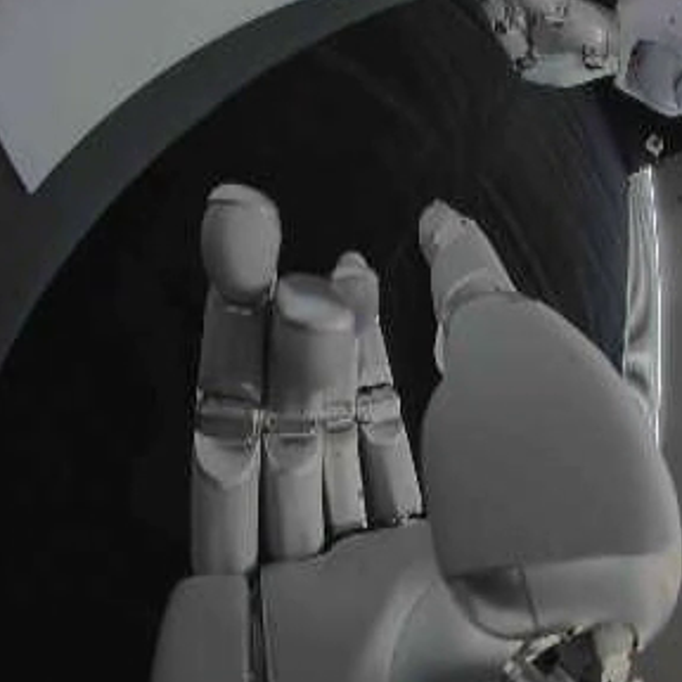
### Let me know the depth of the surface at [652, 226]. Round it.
138 cm

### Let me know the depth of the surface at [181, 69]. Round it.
19 cm

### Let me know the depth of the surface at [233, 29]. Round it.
20 cm

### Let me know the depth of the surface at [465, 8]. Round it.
99 cm

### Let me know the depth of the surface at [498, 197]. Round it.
89 cm

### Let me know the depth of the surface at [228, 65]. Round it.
24 cm

